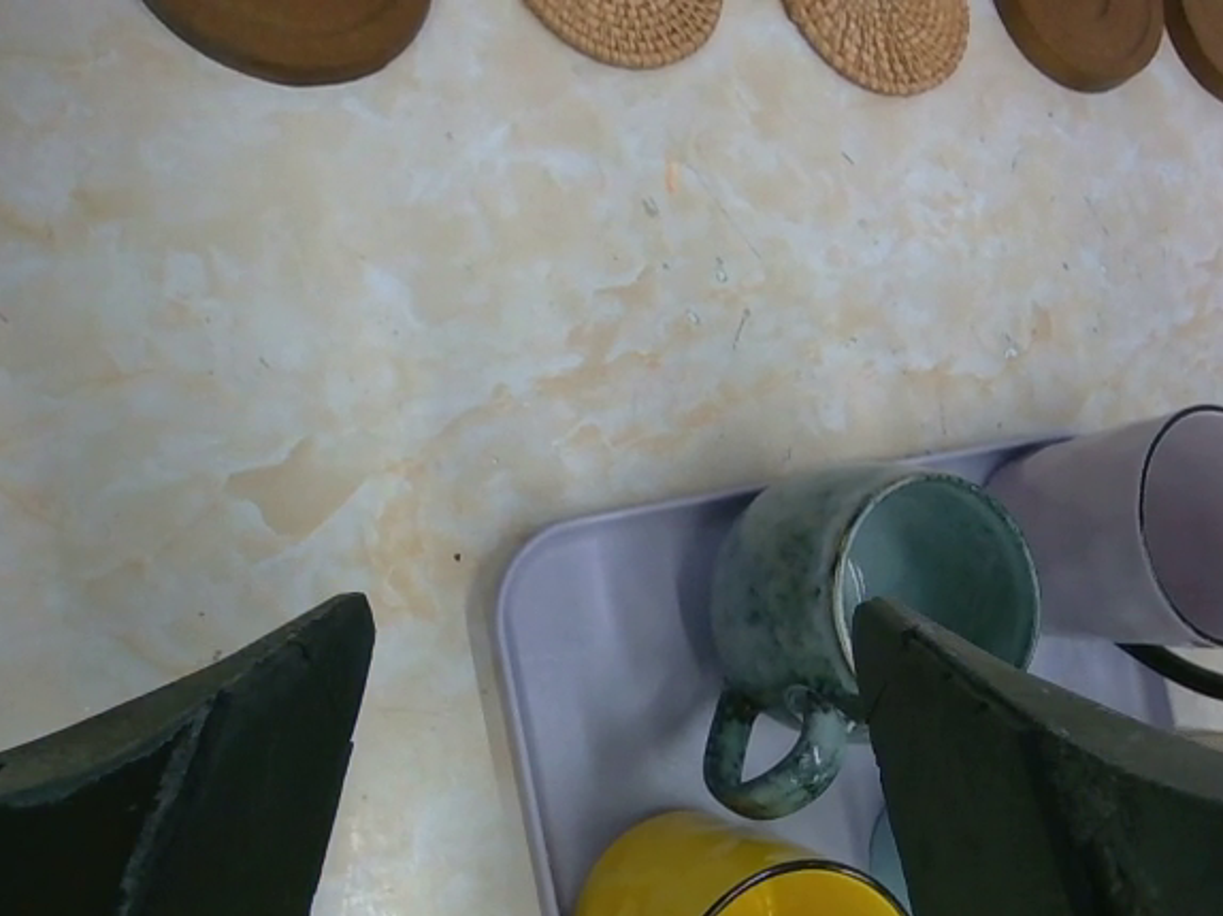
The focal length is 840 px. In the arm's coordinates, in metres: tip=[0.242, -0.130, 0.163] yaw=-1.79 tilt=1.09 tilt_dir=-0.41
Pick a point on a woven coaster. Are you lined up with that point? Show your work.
Woven coaster: pixel (898, 47)
Going straight down, the gripper lands at: (471, 642)
Gap right in the picture ≈ 0.188 m
Gap up in the picture ≈ 0.275 m
Picture right, in the arm's axes = (cos(yaw), sin(yaw)) = (cos(-1.79), sin(-1.79)) = (-0.217, -0.976)
Picture up, in the arm's axes = (-sin(yaw), cos(yaw)) = (0.976, -0.217)
Move = gap right · picture right + gap up · picture up = 0.188 · (-0.217, -0.976) + 0.275 · (0.976, -0.217) = (0.228, -0.243) m
New position = tip + move = (0.242, -0.130) + (0.228, -0.243) = (0.470, -0.373) m
Distance to move = √(0.228² + (-0.243)²) = 0.333 m
Lined up (within 0.02 m)? 0.333 ≥ 0.02, so no
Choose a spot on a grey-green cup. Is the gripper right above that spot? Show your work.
Grey-green cup: pixel (840, 537)
Going straight down, the gripper lands at: (471, 642)
Gap right in the picture ≈ 0.092 m
Gap up in the picture ≈ 0.029 m
Picture right, in the arm's axes = (cos(yaw), sin(yaw)) = (cos(-1.79), sin(-1.79)) = (-0.217, -0.976)
Picture up, in the arm's axes = (-sin(yaw), cos(yaw)) = (0.976, -0.217)
Move = gap right · picture right + gap up · picture up = 0.092 · (-0.217, -0.976) + 0.029 · (0.976, -0.217) = (0.008, -0.096) m
New position = tip + move = (0.242, -0.130) + (0.008, -0.096) = (0.250, -0.226) m
Distance to move = √(0.008² + (-0.096)²) = 0.096 m
Lined up (within 0.02 m)? 0.096 ≥ 0.02, so no
